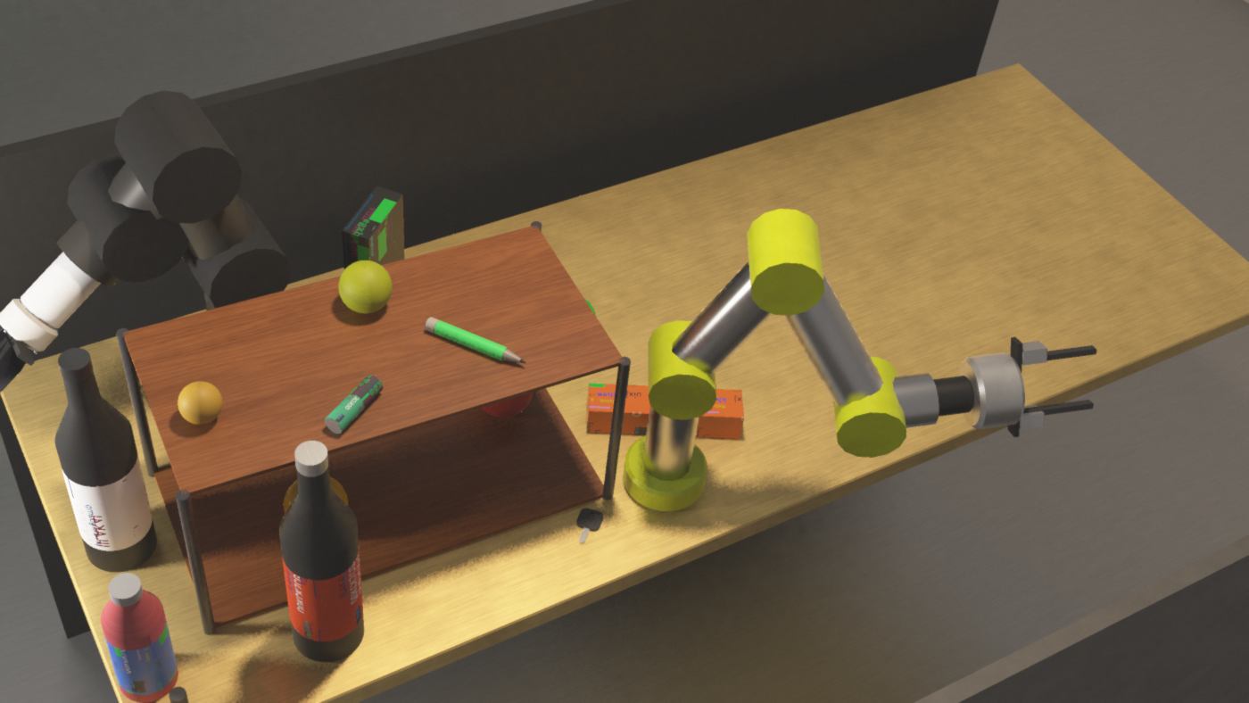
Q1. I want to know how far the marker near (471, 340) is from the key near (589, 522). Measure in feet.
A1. ~0.9 feet

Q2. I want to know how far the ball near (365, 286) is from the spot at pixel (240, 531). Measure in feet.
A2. ~1.1 feet

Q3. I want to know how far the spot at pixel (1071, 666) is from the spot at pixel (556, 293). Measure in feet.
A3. ~2.2 feet

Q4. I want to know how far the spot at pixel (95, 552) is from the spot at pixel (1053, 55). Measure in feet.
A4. ~9.3 feet

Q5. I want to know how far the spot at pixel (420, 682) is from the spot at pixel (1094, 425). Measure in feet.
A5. ~4.5 feet

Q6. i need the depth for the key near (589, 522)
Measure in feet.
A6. ~5.8 feet

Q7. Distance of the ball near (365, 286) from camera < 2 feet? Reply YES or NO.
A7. NO

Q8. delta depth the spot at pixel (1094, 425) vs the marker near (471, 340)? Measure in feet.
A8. ~4.3 feet

